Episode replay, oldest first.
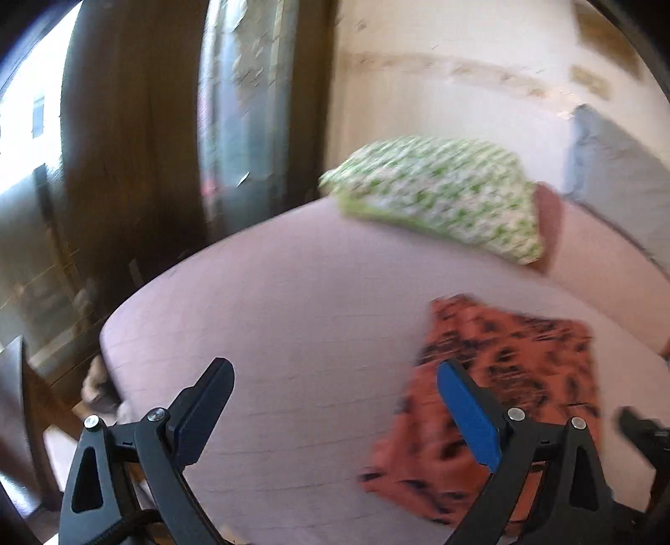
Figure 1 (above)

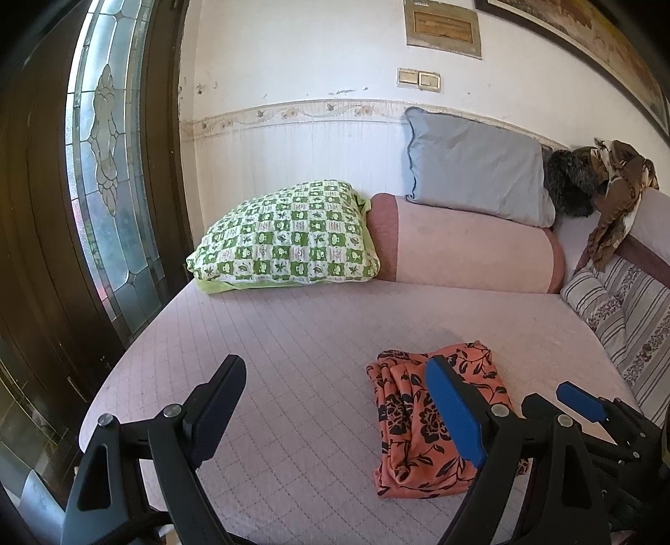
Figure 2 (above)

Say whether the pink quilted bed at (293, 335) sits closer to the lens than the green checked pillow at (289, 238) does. Yes
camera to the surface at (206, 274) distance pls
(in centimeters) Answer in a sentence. The surface at (206, 274) lies at roughly 61.8 cm from the camera.
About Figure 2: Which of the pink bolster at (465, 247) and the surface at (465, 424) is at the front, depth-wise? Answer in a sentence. Depth-wise, of the pink bolster at (465, 247) and the surface at (465, 424), the nearer is the surface at (465, 424).
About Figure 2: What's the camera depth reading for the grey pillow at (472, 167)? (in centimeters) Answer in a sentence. From the lens, the grey pillow at (472, 167) is about 74.7 cm away.
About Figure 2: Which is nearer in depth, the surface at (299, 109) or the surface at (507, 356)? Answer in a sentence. Between the surface at (299, 109) and the surface at (507, 356), the one closer to the camera is the surface at (507, 356).
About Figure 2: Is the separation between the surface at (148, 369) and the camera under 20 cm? No
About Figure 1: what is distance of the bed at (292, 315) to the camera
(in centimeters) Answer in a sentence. The bed at (292, 315) appears at a camera distance of 30.5 cm.
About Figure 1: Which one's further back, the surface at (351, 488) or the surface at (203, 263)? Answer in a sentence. Of the surface at (351, 488) and the surface at (203, 263), the camera is farther from the surface at (203, 263).
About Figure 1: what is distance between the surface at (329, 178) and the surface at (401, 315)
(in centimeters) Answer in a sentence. The Euclidean distance from the surface at (329, 178) to the surface at (401, 315) measures 46.2 cm.
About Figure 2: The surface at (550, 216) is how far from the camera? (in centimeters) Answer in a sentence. The distance from the camera to the surface at (550, 216) is 76.2 cm.
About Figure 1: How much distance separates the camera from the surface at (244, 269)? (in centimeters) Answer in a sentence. The surface at (244, 269) appears at a camera distance of 37.1 cm.
